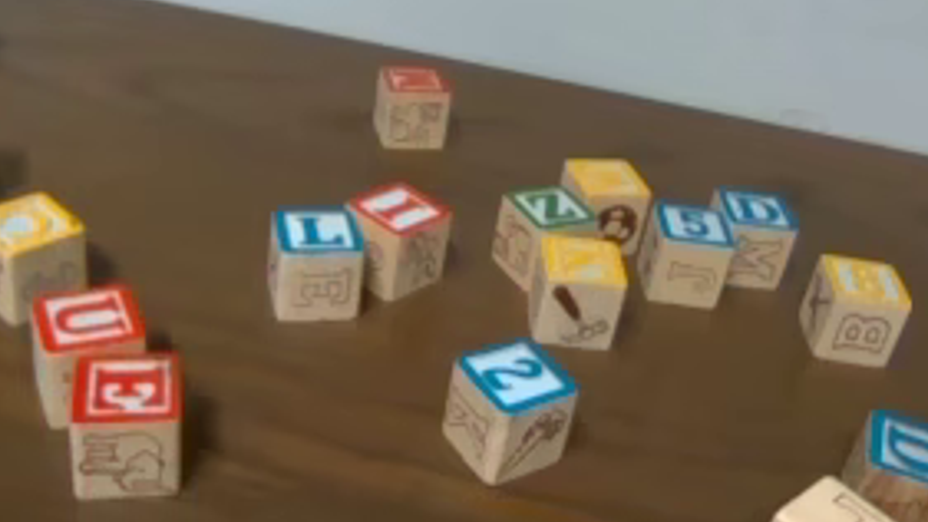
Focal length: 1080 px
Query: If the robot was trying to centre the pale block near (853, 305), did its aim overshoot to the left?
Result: yes
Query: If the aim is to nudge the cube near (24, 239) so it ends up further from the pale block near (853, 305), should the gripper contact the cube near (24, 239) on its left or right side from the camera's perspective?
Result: right
